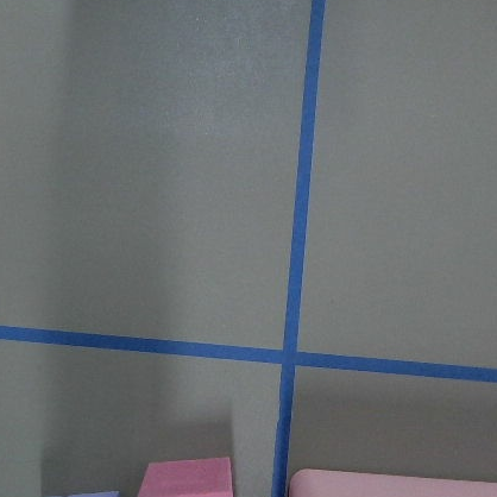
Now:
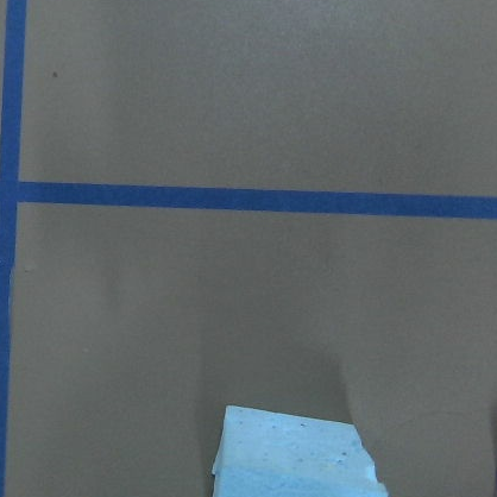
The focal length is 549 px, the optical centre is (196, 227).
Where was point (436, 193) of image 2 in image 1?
[16, 326]
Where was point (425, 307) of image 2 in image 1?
[5, 395]
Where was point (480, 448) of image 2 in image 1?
[34, 484]
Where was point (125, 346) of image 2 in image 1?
out of view
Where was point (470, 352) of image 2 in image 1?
[30, 424]
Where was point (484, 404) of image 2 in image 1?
[37, 457]
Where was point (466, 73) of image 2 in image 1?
[37, 254]
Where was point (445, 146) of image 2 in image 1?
[22, 298]
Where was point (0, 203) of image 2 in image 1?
out of view
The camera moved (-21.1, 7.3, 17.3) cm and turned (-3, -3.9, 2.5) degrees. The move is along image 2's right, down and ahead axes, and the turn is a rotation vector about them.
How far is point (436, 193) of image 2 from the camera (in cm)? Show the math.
Match in image 1: (16, 326)
Lens distortion: small
With the camera's turn undone = (16, 326) rotated by (3, 3.9, -2.5) degrees = (62, 302)
Shift in x = 62 - 436 = -374 px
Pixels from centre = 62 - 196 = -134 px
Depth = (focal length * move right - pixels from centre * move ahead) / shift = (549 * (-21.1) - (-134) * 17.3) / (-374) = (-11583.9 - (-2318.2)) / (-374) = -9265.7 / (-374) = 24.8 cm
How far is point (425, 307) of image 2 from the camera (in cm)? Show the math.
Match in image 1: (5, 395)
Lens distortion: small
With the camera's turn undone = (5, 395) rotated by (3, 3.9, -2.5) degrees = (55, 368)
Shift in x = 55 - 425 = -370 px
Pixels from centre = 55 - 196 = -141 px
Depth = (focal length * move right - pixels from centre * move ahead) / shift = (549 * (-21.1) - (-141) * 17.3) / (-370) = (-11583.9 - (-2439.3)) / (-370) = -9144.6 / (-370) = 24.7 cm
